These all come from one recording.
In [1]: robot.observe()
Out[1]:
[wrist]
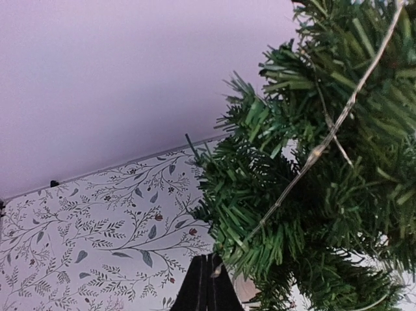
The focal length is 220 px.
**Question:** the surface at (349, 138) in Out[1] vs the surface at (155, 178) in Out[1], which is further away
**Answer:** surface at (155, 178) in Out[1]

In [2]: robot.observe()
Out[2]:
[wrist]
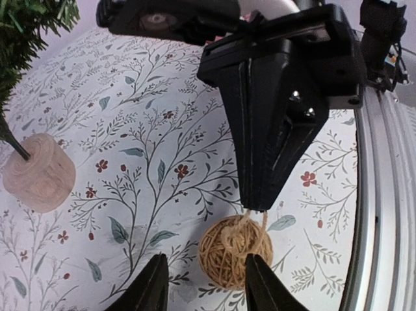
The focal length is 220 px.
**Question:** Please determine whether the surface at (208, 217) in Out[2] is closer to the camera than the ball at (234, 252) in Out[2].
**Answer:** nope

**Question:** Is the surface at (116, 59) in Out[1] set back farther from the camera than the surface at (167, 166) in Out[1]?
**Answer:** nope

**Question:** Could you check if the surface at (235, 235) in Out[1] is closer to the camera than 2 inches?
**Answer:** nope

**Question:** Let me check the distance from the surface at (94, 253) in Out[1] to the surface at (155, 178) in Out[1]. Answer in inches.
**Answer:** 8.5

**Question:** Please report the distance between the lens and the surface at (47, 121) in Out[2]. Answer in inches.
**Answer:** 11.7

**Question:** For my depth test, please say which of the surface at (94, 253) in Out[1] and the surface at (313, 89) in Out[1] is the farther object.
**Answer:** surface at (94, 253) in Out[1]

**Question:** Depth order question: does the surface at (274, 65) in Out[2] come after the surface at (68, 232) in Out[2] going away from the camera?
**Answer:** nope

